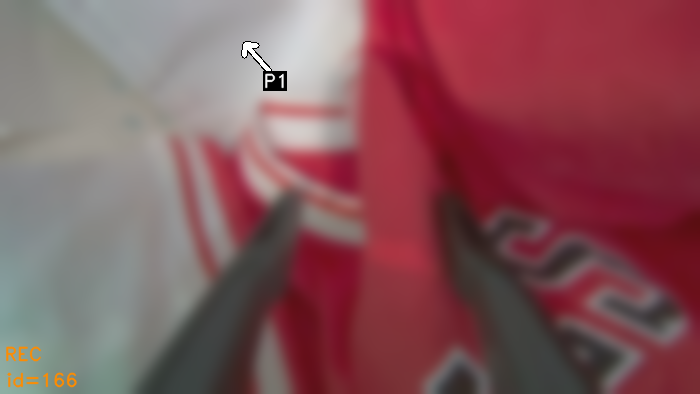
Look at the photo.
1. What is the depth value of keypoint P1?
5.2 inches
